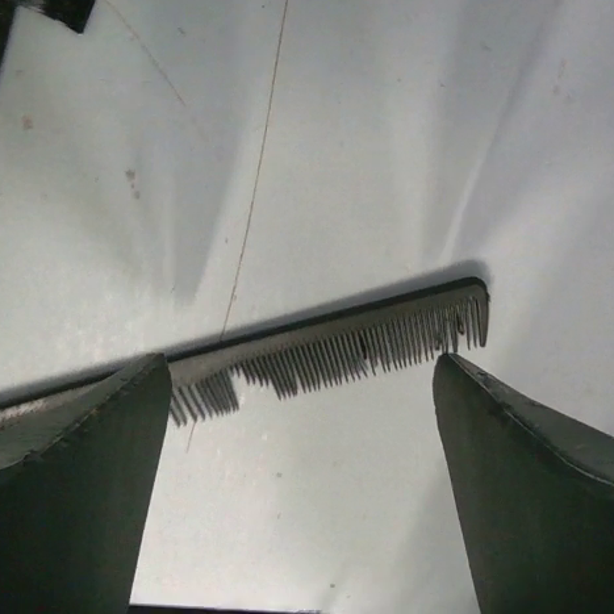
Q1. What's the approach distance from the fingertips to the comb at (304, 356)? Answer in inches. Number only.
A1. 0.6

